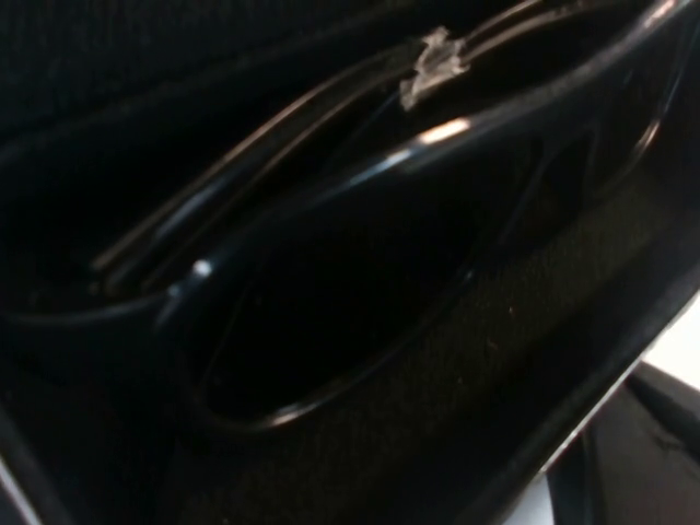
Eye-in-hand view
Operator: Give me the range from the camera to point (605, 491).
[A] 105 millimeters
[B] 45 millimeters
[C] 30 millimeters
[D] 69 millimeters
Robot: [D]
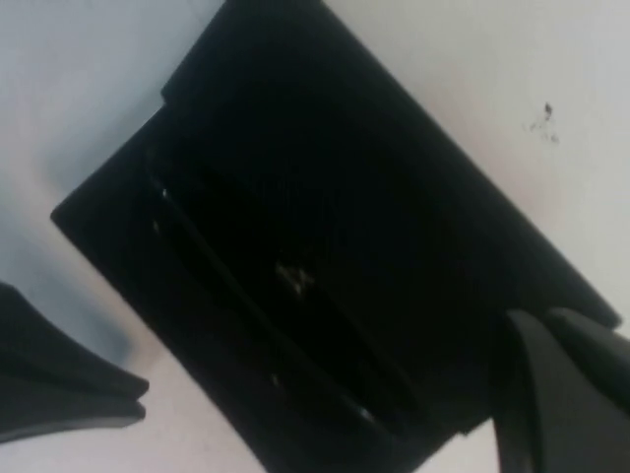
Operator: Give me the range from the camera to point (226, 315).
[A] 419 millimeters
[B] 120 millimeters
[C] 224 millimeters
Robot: [C]
